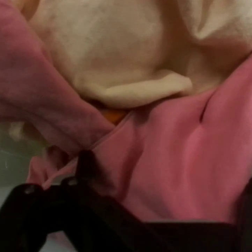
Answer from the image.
- Compute the depth of pixel (167, 216) in camera coordinates. I need it in millimeters. Leave out the unit.
= 118
- Compare the depth of pixel (106, 169) and pixel (1, 201); which is closer to the camera?
= pixel (106, 169)
- How far does pixel (210, 41) sit from the pink shirt at pixel (188, 150)? I need it in millimeters. Leave out the unit.
= 62
- Depth estimate for the pink shirt at pixel (188, 150), please. I need it in millimeters. Leave out the unit.
= 133
